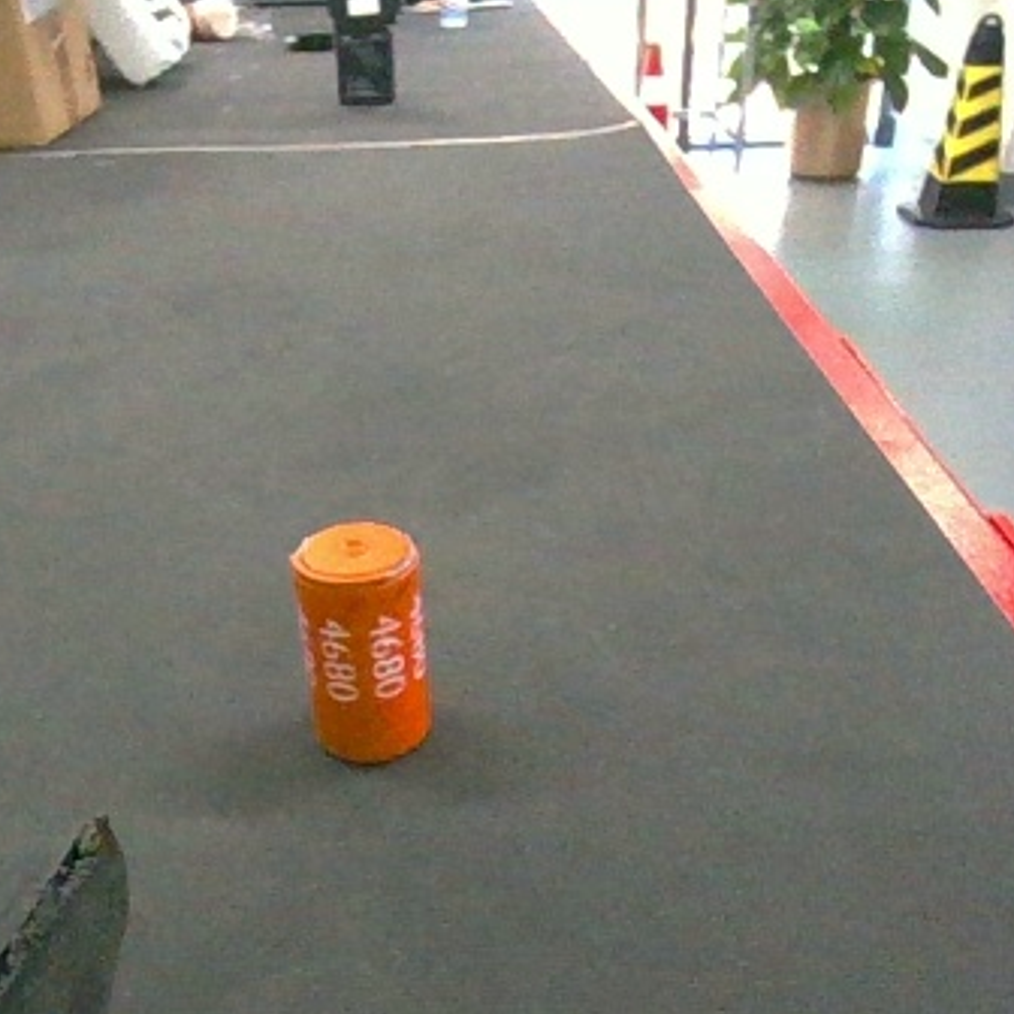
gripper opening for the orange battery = 1.6 inches
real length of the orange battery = 3.5 inches
